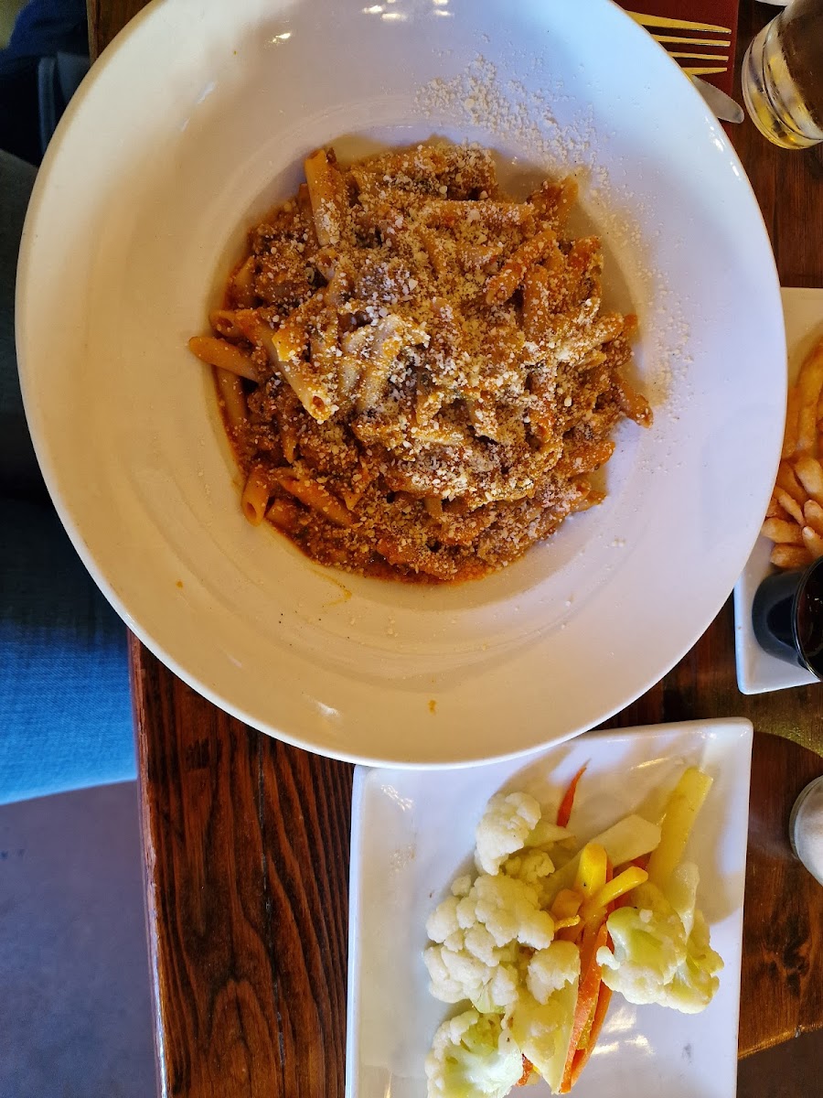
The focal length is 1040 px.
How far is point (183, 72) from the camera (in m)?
0.35
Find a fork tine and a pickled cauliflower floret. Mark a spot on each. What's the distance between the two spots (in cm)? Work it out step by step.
Fork tine: pixel (676, 23), depth ≈ 43.2 cm
Pickled cauliflower floret: pixel (662, 948), depth ≈ 45.1 cm
Offset in the image plane ≈ 39.0 cm
Depth offset = 45.1 - 43.2 = 1.9 cm
Total distance = √(offset in the image plane² + depth offset²) = √(39.0² + 1.9²) = 39.0 cm
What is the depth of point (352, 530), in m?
0.40
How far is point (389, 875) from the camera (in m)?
0.45
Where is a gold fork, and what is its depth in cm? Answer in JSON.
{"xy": [689, 40], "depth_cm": 43.6}
